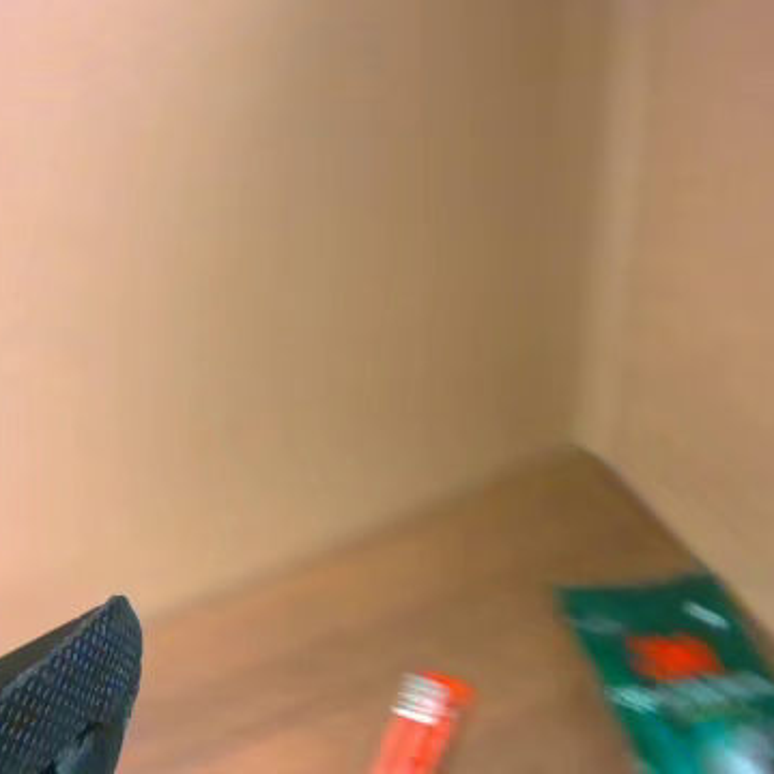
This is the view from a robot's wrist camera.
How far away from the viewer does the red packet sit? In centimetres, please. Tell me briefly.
About 49.8 cm from the camera.
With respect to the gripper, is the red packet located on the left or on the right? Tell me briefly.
For the red packet, it's left.
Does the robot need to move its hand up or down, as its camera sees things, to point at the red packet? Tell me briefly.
Down, in the camera frame.
